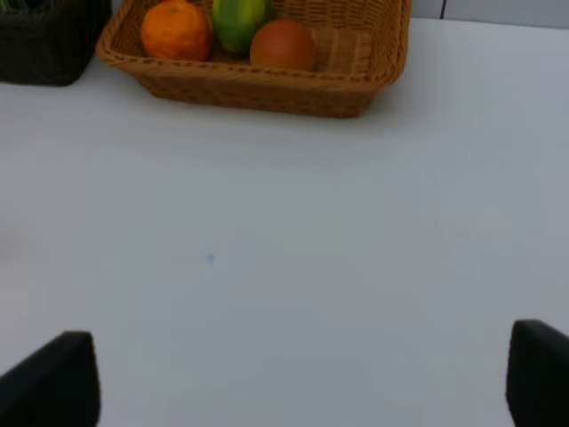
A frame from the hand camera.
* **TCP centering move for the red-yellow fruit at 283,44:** Left: 0.004 meters, up: 0.030 meters.
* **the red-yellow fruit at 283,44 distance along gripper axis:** 0.432 meters.
